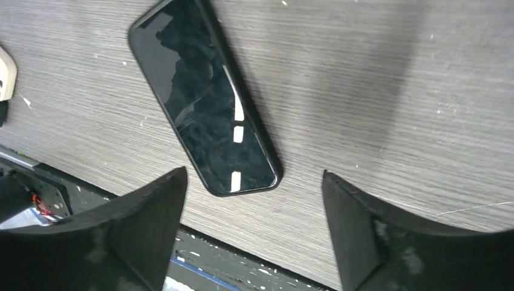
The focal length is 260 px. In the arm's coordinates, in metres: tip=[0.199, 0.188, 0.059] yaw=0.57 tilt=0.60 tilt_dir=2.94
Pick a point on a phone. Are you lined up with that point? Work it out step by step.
Phone: pixel (177, 40)
Where the gripper would land, going straight down: (285, 140)
Gap right in the picture: about -0.077 m
Gap up in the picture: about 0.066 m
Picture right, in the arm's axes = (cos(yaw), sin(yaw)) = (cos(0.57), sin(0.57)) = (0.842, 0.540)
Picture up, in the arm's axes = (-sin(yaw), cos(yaw)) = (-0.540, 0.842)
Move = gap right * picture right + gap up * picture up = -0.077 * (0.842, 0.540) + 0.066 * (-0.540, 0.842) = (-0.100, 0.014) m
New position = tip + move = (0.199, 0.188) + (-0.100, 0.014) = (0.099, 0.202) m
Length of the move = sqrt((-0.100)^2 + 0.014^2) = 0.101 m
Lined up (within 0.02 m)? 0.101 >= 0.02, so no
